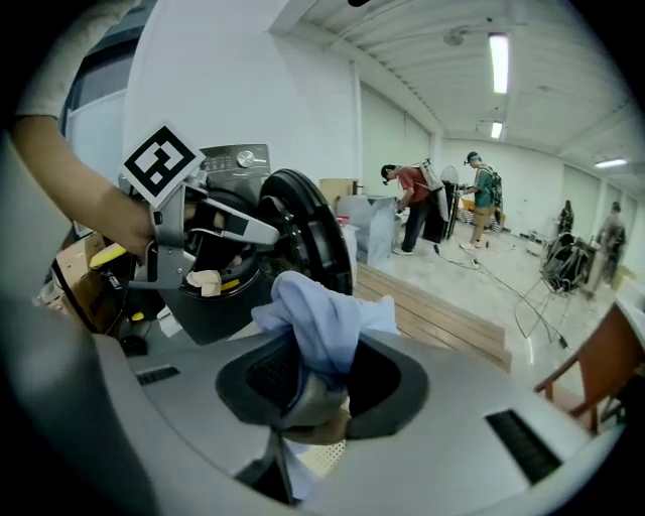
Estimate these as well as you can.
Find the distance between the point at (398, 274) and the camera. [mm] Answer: 1668 millimetres
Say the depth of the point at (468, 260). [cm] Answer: 184.4 centimetres
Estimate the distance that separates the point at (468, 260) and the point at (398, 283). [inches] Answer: 64.5 inches
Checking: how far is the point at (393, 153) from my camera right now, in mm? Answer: 2645 millimetres
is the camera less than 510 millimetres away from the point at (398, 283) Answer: no
